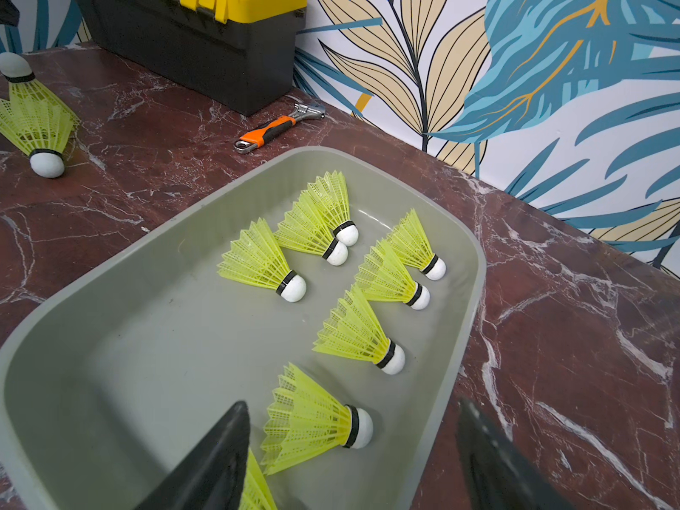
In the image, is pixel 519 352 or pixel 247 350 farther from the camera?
pixel 519 352

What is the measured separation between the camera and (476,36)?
0.420m

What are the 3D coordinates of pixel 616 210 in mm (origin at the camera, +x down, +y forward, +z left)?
(-69, 454, -459)

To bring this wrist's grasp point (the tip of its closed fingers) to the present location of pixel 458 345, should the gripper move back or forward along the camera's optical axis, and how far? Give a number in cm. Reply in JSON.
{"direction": "forward", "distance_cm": 13.4}

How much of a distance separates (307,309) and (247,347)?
6.4 cm

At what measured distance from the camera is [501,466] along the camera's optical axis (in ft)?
0.218

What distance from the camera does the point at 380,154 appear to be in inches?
19.28

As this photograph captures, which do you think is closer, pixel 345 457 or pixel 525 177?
pixel 345 457

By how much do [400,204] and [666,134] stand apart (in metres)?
0.392

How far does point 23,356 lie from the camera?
183 millimetres

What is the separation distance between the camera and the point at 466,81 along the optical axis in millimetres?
458

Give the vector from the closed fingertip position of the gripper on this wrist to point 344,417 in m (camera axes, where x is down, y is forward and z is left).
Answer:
(0.063, 0.120, 0.001)

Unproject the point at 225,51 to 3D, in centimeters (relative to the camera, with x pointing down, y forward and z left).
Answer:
(-27.3, 41.6, 16.4)

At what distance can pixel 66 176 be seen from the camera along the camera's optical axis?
0.346 meters

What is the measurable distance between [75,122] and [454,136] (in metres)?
0.580

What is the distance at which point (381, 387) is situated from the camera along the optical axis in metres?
0.258

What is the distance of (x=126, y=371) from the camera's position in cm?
23.4

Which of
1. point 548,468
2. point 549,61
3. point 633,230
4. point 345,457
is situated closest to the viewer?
point 345,457

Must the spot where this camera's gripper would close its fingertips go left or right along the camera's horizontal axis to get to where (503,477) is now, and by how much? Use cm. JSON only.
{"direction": "right", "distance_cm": 3.3}

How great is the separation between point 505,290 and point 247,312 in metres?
0.311

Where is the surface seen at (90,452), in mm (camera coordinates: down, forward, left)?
(118, 191, 159)

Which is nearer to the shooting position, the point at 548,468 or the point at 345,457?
the point at 345,457

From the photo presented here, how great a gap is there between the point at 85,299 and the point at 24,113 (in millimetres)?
269

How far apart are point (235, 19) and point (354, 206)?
0.268 meters

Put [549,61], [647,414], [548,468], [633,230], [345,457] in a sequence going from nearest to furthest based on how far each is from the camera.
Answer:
1. [345,457]
2. [548,468]
3. [647,414]
4. [549,61]
5. [633,230]

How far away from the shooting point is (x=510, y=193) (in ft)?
1.714

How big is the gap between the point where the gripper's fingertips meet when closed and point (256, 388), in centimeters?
17.3
